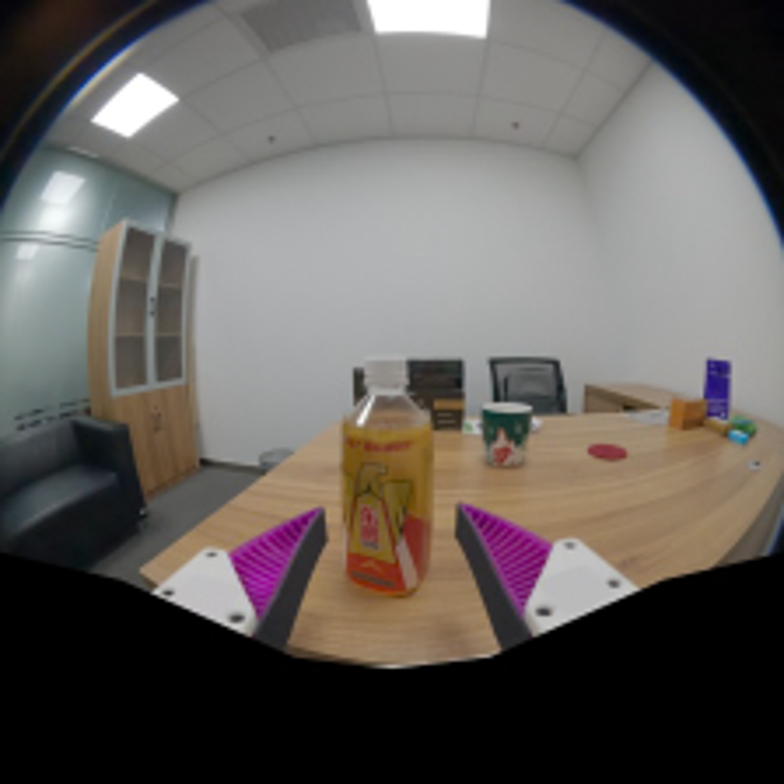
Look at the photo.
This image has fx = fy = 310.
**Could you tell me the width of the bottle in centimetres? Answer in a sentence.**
Side to side, the width of the bottle is about 5.9 cm.

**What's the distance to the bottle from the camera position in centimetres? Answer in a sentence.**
In camera coordinates, the bottle has a depth of 19.0 cm.

